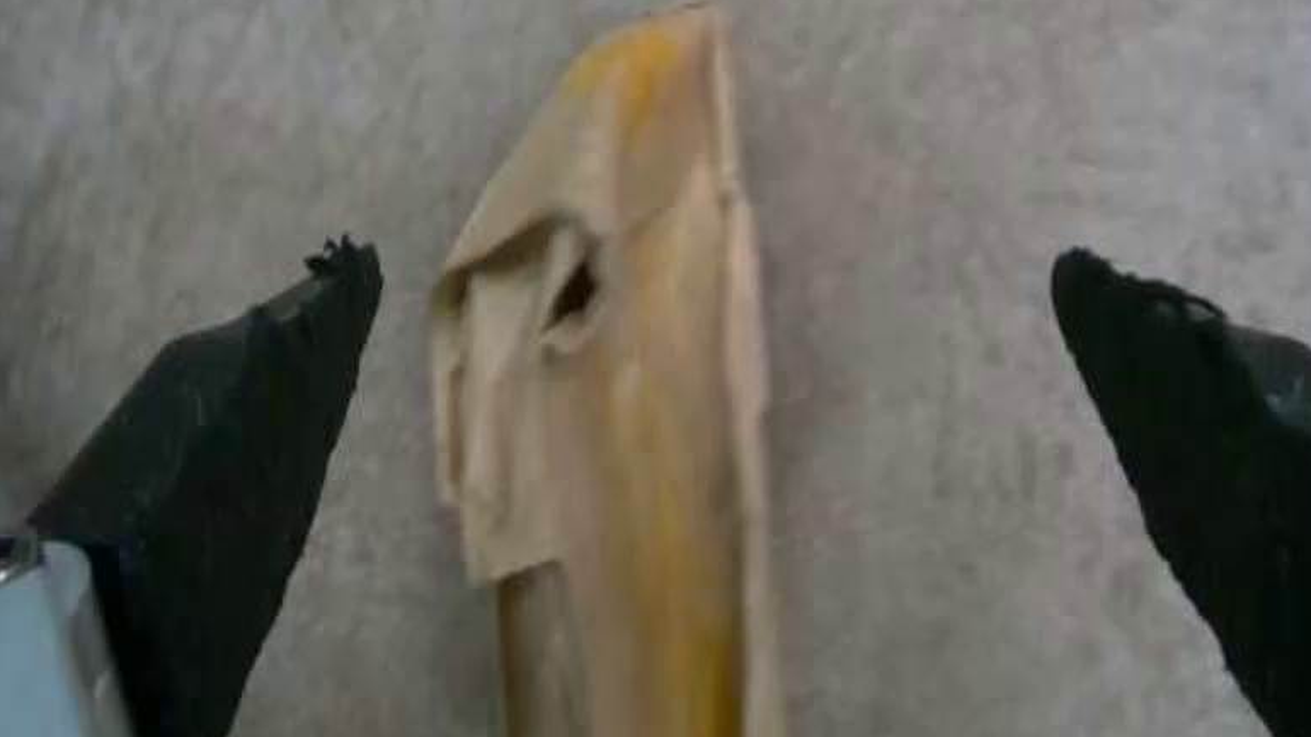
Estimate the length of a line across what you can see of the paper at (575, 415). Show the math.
Actual span ≈ 7.4 cm
Edges: (434, 424), (765, 405)
Span in the image = √((765 − 434)² + (424 − 405)²) = 332 px
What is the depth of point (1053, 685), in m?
0.191
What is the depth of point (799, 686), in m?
0.190
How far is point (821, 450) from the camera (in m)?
0.199
